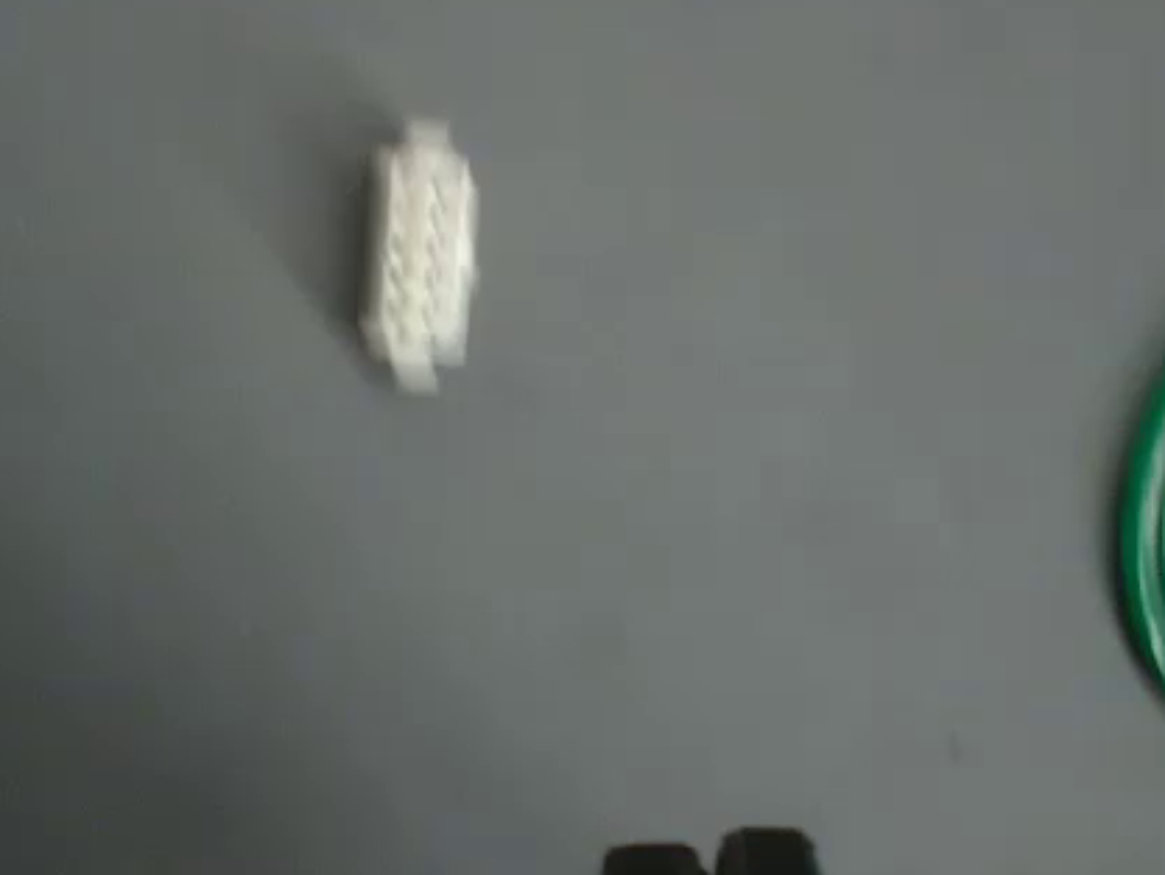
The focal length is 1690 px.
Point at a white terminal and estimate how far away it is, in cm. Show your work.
Pixel: (423, 222)
Edges: (413, 392), (433, 125)
Size in the image = sqrt((433 - 413)**2 + (392 - 125)**2) = 268 px
Physical size ~ 3.8 cm
Depth = focal length * physical size / size in the image = 1690 * 3.8 / 268 = 24.0 cm
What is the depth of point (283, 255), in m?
0.238
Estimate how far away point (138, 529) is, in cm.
24.1
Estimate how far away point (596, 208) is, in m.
0.246
